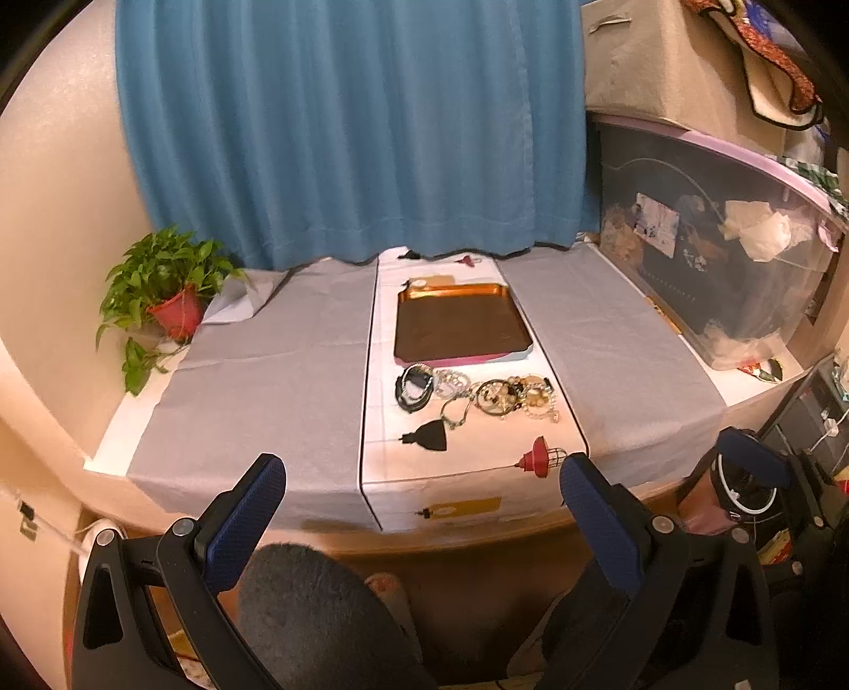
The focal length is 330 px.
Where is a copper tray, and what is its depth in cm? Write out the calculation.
Location: (446, 324)
Edge pixels: (396, 327), (523, 322)
Size in the image = √((523 − 396)² + (327 − 322)²) = 127 px
True size ≈ 26.0 cm
Depth = focal length × true size ÷ size in the image = 330 × 26.0 ÷ 127 = 67.6 cm
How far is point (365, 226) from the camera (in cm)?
82.1
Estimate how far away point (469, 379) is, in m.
0.540
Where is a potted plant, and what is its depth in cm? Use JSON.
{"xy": [169, 276], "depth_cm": 60.4}
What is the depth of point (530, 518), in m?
0.748
